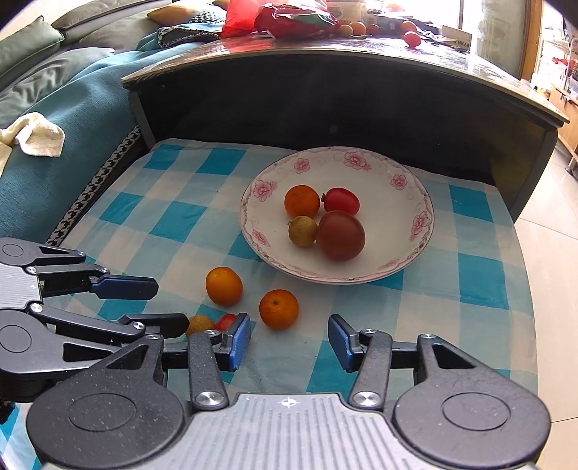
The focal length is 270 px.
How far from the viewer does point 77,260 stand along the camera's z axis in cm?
15.4

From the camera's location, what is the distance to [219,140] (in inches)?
14.93

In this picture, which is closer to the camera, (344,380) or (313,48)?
(344,380)

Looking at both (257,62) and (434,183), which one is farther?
(434,183)

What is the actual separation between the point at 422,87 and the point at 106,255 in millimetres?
411

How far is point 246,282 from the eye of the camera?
0.236m

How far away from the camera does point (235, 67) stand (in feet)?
0.871

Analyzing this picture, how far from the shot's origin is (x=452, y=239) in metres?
0.235

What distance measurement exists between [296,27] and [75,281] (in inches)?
14.81

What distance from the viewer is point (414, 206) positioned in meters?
0.238

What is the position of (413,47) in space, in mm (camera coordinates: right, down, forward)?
(187, -315, 282)

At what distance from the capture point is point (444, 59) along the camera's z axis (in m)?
0.231

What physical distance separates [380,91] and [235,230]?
0.224 m

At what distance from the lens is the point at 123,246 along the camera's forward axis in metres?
0.277

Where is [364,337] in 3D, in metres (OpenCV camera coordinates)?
(0.029, 0.032, 0.098)

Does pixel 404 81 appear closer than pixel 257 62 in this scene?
Yes

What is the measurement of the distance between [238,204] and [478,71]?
344 mm
